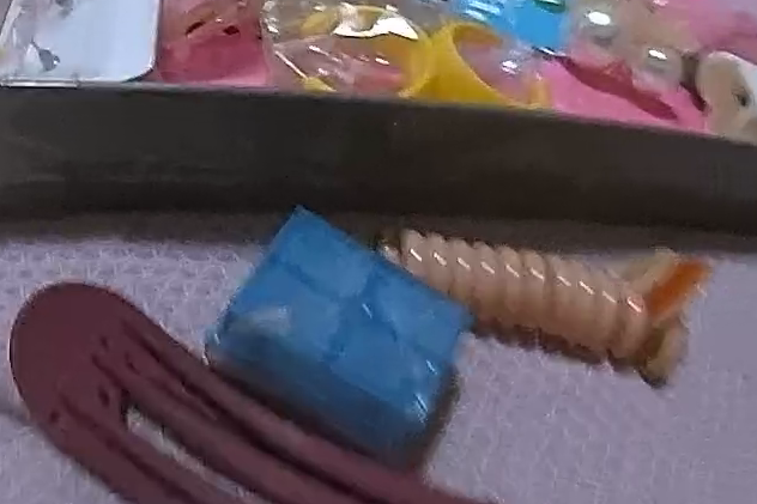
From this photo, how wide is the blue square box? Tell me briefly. Best guess: 4.1 centimeters.
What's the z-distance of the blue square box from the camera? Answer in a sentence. The camera is 13.4 centimeters from the blue square box.
